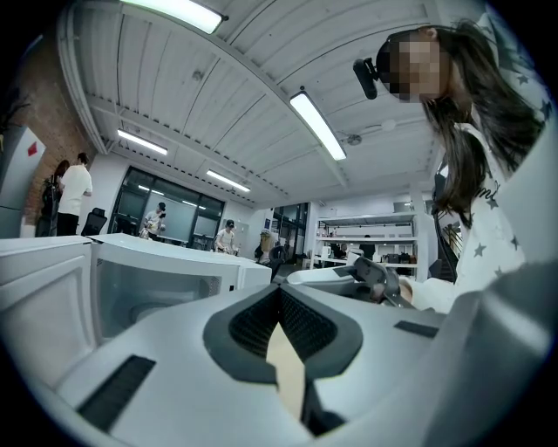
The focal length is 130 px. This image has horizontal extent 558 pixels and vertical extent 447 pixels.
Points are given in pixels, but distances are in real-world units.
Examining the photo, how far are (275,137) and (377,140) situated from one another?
55.13 inches

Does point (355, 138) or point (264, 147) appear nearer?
point (355, 138)

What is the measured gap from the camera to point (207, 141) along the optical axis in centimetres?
185.7

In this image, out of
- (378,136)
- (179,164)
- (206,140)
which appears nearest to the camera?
(378,136)

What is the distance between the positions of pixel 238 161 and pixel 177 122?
1251 mm

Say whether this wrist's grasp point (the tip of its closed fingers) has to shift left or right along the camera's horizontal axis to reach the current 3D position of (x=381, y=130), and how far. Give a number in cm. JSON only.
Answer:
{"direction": "right", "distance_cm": 123.9}

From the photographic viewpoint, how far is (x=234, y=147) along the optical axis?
2006mm

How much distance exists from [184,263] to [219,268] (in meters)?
0.07

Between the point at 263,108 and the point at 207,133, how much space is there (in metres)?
1.01

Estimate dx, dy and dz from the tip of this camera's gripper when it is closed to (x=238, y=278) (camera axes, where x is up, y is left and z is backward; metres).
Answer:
(-0.070, 0.098, -0.162)

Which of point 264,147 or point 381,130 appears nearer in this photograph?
point 381,130

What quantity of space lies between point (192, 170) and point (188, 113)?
171.1cm

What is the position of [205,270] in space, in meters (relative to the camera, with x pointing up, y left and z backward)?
(-0.089, 0.137, -0.218)

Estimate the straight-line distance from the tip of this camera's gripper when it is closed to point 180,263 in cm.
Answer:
18.9

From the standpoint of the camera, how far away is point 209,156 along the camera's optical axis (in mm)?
2046

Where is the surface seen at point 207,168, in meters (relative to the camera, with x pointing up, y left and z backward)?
(1.217, 1.617, -2.625)

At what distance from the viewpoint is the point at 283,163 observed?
7.522 feet

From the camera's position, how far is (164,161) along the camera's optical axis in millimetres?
2319

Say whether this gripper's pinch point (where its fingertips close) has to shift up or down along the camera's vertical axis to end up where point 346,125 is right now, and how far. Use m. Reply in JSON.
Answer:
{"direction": "up", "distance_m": 1.219}

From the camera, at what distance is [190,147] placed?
1.77m

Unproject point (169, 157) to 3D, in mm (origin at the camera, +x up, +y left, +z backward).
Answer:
(1395, 2361, -2189)

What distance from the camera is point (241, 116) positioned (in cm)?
138.0

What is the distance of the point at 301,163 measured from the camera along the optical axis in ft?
7.24

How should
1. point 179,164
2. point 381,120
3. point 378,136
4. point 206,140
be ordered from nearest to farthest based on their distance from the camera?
point 381,120
point 378,136
point 206,140
point 179,164

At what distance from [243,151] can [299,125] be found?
3.839 feet

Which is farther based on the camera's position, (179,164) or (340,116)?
(179,164)

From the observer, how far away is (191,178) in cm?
296.9
